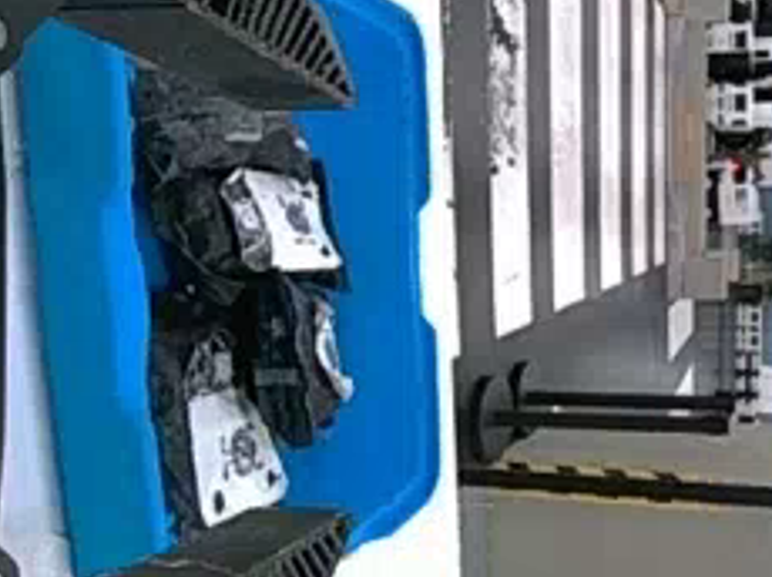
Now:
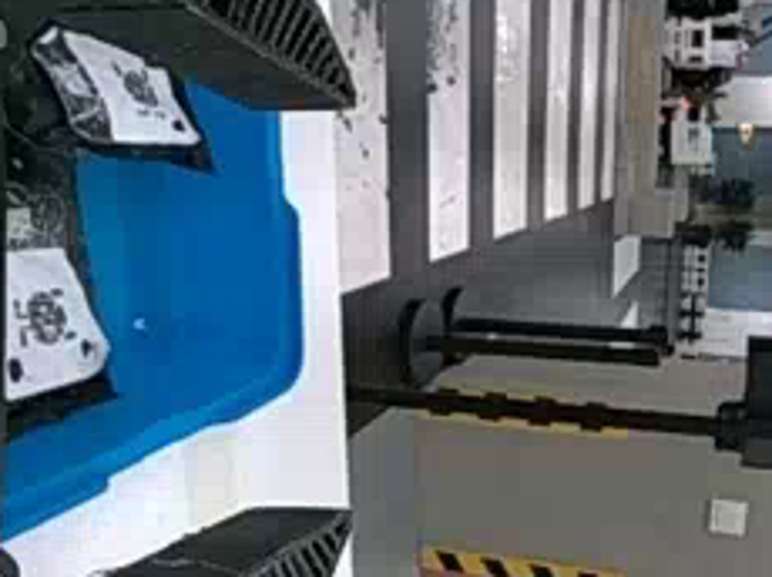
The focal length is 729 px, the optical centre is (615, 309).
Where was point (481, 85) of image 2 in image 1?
[539, 164]
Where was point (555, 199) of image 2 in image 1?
[611, 268]
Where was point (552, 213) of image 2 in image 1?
[608, 281]
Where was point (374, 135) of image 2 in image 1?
[443, 220]
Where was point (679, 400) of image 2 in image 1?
[751, 470]
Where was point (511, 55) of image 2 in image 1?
[566, 133]
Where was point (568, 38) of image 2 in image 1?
[618, 112]
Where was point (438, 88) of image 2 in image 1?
[499, 170]
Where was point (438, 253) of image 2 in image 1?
[503, 328]
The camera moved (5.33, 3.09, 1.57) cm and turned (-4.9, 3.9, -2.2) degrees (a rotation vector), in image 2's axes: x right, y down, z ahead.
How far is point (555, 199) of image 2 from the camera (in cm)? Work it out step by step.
In image 1: (611, 268)
Lens distortion: small
Corrected for the turn = (611, 268) rotated by (4.9, -3.9, 2.2) degrees = (564, 204)
Parallax in x = 564 - 555 = 9 px, too small to triangulate
Depth ≈ 453.0 cm
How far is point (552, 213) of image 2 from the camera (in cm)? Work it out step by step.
In image 1: (608, 281)
Lens distortion: small
Corrected for the turn = (608, 281) rotated by (4.9, -3.9, 2.2) degrees = (560, 217)
Parallax in x = 560 - 552 = 8 px, too small to triangulate
Depth ≈ 449.7 cm
